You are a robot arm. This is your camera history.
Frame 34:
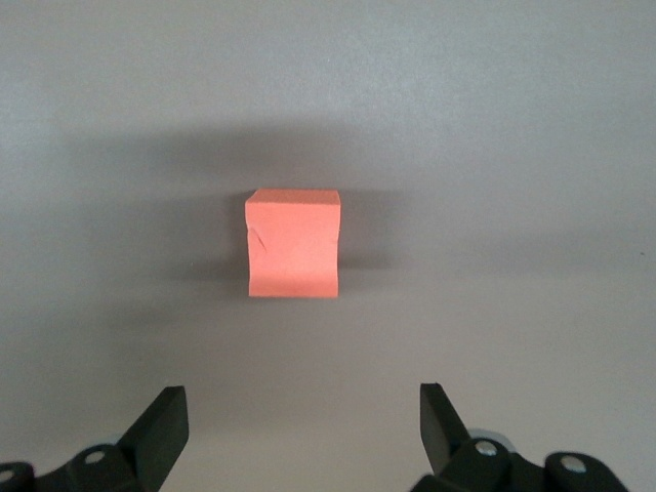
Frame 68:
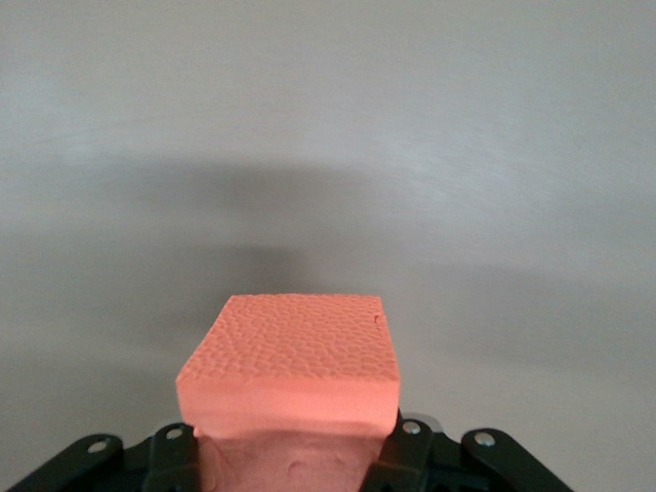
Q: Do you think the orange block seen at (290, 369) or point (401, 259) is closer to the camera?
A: Pretty sure it's the orange block seen at (290, 369).
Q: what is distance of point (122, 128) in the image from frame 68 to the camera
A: It's about 0.289 metres away.
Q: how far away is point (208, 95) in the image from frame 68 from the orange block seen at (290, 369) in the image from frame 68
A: That's roughly 0.236 metres.
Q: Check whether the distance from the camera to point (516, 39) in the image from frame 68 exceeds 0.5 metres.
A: no
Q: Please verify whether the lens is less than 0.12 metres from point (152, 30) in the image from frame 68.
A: no
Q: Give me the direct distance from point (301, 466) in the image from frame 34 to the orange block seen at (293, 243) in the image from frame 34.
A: 0.244 metres
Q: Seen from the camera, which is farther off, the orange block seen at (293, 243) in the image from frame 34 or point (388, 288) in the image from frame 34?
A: Point (388, 288) in the image from frame 34 is deeper.
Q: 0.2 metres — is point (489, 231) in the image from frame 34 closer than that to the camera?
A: no
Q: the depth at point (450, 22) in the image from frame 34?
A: Somewhere near 0.271 metres.
